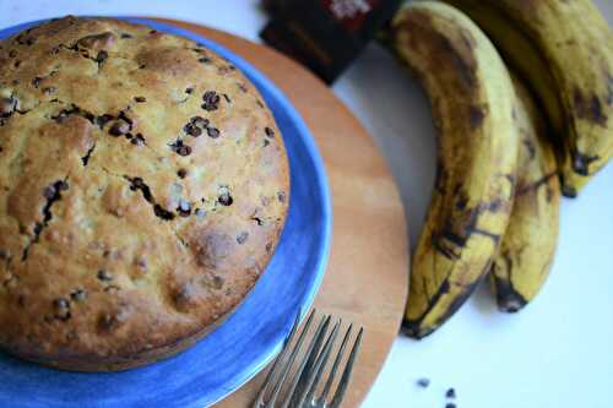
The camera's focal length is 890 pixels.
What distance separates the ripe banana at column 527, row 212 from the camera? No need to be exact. 555 mm.
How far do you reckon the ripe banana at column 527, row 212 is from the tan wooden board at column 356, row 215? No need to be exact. 107 mm.
